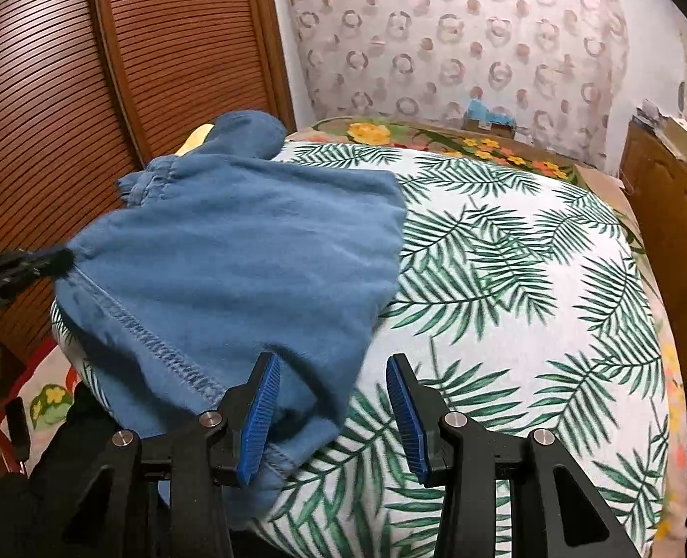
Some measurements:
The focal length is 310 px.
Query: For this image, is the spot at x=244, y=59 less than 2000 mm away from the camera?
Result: yes
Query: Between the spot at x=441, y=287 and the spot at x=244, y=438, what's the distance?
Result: approximately 186 mm
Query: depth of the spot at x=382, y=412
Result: approximately 160 mm
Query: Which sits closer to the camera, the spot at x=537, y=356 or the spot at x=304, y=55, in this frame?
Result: the spot at x=537, y=356
